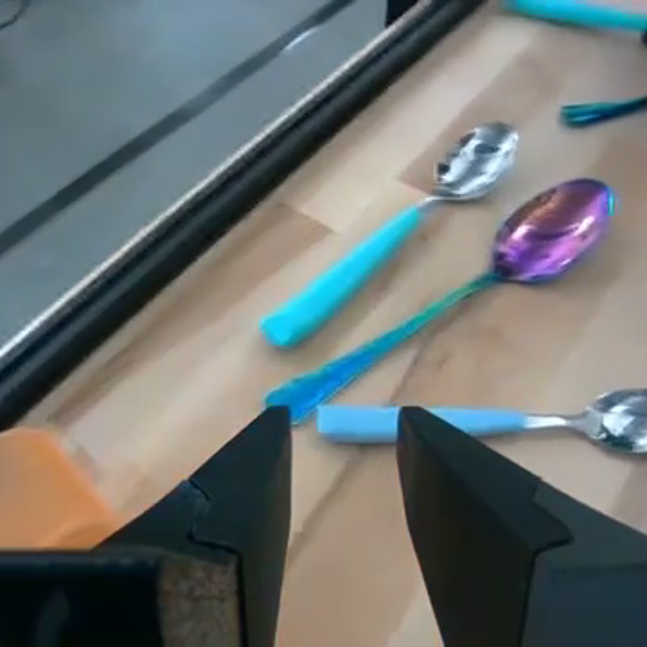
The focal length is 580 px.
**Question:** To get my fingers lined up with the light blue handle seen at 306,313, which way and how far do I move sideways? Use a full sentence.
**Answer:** To line the gripper up with the light blue handle seen at 306,313, it needs to move 0.4cm to the left.

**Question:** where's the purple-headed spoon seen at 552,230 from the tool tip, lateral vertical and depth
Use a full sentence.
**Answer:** To touch the purple-headed spoon seen at 552,230, the robot must shift its gripper 11.9cm to the right, 0.3cm up and 19.2cm forward.

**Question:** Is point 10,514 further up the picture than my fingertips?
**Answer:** No.

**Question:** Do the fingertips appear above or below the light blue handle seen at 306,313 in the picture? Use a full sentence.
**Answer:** The fingertips appear below the light blue handle seen at 306,313 in the picture.

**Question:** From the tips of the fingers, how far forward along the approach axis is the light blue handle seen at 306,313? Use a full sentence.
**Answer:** To be level with the light blue handle seen at 306,313, the gripper must still advance 16.8cm.

